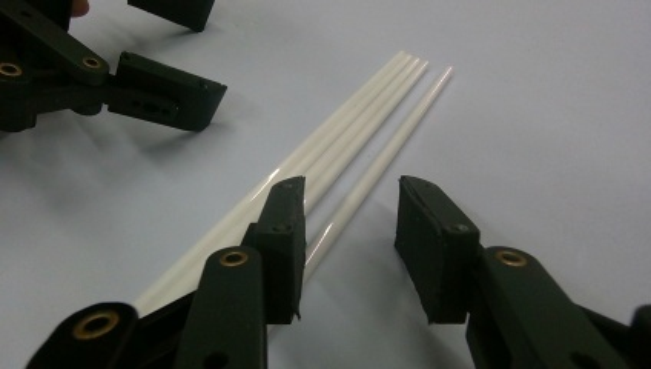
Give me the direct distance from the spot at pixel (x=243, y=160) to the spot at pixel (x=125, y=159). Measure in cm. Somewhere around 5.6 cm.
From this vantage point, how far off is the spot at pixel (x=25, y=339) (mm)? Estimated at 108 mm.
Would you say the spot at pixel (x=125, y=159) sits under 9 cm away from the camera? no
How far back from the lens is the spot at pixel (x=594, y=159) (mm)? That's 117 mm.
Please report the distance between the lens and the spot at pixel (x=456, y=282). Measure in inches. Roughly 2.7 in.
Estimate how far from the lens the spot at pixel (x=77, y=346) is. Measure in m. Approximately 0.049 m.
